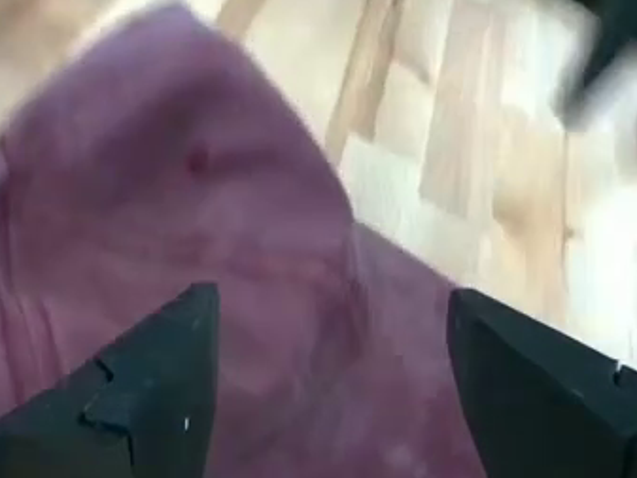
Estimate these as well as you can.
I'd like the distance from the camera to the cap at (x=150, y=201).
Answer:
7.4 inches.
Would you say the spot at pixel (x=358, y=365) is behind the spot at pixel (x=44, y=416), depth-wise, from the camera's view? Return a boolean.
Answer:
True
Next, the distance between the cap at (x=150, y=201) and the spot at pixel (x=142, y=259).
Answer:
0.8 inches.
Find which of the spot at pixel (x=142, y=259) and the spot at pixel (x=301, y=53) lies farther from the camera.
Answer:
The spot at pixel (x=301, y=53).
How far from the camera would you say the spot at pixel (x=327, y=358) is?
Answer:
7.4 inches.
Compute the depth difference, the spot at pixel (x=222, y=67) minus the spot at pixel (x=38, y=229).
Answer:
1.1 inches.
